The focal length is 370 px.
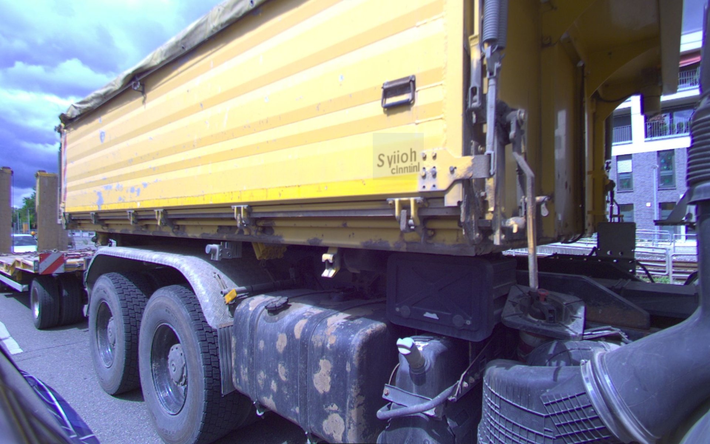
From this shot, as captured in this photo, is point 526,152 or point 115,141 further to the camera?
point 115,141

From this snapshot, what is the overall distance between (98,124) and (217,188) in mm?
2022

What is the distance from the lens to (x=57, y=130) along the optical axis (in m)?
4.15

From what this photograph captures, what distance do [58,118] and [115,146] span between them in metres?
1.73

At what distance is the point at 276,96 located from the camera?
4.91 ft

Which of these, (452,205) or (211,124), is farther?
(211,124)

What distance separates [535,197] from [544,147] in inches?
6.4

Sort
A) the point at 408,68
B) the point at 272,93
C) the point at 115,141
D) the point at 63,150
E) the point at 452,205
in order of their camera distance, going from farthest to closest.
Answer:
the point at 63,150 > the point at 115,141 > the point at 272,93 > the point at 452,205 > the point at 408,68

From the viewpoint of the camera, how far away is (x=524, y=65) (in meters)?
1.30

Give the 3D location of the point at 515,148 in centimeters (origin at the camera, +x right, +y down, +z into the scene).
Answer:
(59, -25, 132)

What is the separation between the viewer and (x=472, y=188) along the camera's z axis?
3.48ft

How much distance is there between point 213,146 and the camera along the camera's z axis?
1708 millimetres

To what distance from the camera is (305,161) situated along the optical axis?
191cm

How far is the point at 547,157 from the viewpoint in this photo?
1.21m

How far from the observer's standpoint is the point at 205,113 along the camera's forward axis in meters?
1.69

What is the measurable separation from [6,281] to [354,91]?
878cm

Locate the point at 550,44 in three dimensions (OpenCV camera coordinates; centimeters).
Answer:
(65, -55, 119)

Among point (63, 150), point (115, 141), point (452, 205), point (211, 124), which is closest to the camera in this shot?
point (452, 205)

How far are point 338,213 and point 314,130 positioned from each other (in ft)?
1.19

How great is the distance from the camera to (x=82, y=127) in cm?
354

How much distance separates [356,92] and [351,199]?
396 millimetres

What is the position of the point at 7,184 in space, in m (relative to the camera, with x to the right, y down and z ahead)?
(-10.97, -1.12, 11.82)
